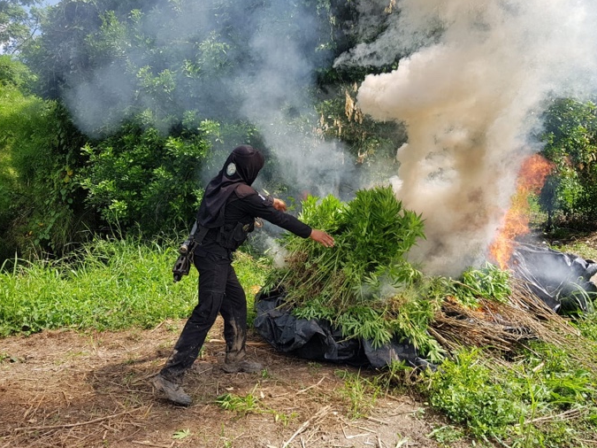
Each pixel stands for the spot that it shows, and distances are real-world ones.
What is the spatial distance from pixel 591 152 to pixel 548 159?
48.7 inches

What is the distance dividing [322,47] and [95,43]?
3796 mm

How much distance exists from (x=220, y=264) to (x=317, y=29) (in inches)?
183

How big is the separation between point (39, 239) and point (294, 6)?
6180 mm

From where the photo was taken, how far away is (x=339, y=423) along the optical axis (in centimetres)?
337

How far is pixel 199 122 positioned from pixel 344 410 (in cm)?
517

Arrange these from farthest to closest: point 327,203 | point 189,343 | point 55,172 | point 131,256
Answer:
point 55,172, point 131,256, point 327,203, point 189,343

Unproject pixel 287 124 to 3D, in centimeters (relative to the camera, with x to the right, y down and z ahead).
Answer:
(-18, -155, 744)

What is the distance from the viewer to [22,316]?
535 centimetres

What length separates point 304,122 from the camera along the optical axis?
746cm

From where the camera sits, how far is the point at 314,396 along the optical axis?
3.69m

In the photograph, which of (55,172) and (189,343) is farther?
(55,172)

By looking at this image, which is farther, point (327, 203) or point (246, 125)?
point (246, 125)

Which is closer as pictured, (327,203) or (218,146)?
(327,203)

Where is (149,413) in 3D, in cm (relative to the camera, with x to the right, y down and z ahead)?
(-110, 140, 346)

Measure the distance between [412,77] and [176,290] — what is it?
148 inches

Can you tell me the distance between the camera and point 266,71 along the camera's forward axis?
23.7 ft

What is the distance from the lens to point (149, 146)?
753 centimetres

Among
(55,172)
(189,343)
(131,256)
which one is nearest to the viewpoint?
(189,343)

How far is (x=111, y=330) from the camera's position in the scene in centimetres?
526

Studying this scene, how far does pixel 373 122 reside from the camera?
298 inches

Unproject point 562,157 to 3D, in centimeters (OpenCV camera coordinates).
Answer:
(512, -130, 942)

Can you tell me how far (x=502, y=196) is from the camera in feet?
16.3
